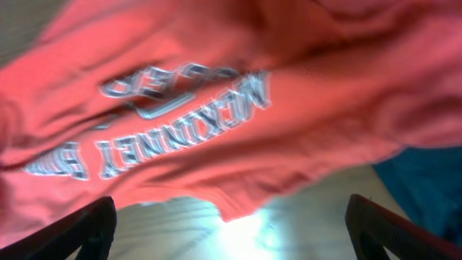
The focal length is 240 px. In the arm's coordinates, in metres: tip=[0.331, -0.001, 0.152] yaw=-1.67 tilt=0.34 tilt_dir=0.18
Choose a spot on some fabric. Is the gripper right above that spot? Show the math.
Fabric: at (211, 100)
Going straight down, the gripper lands at: (244, 145)
Offset right in the picture ≈ -0.034 m
Offset up in the picture ≈ 0.048 m
Picture right, in the arm's axes = (cos(yaw), sin(yaw)) = (cos(-1.67), sin(-1.67)) = (-0.099, -0.995)
Picture up, in the arm's axes = (-sin(yaw), cos(yaw)) = (0.995, -0.099)
Move = offset right * picture right + offset up * picture up = -0.034 * (-0.099, -0.995) + 0.048 * (0.995, -0.099) = (0.051, 0.029) m
New position = tip + move = (0.331, -0.001) + (0.051, 0.029) = (0.382, 0.028) m
Length of the move = sqrt(0.051^2 + 0.029^2) = 0.059 m
Lined up (within 0.02 m)? 0.059 >= 0.02, so no
